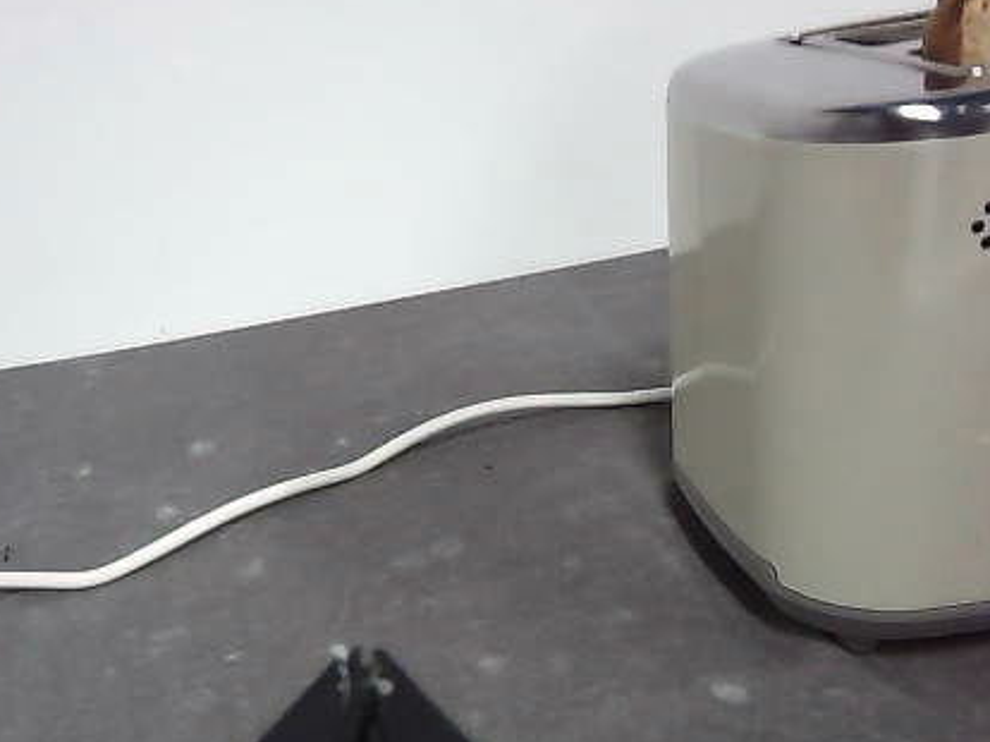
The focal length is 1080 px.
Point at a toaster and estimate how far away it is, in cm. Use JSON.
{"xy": [895, 324], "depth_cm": 30.3}
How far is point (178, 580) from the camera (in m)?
0.47
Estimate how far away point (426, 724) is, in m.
0.11
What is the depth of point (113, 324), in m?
0.76
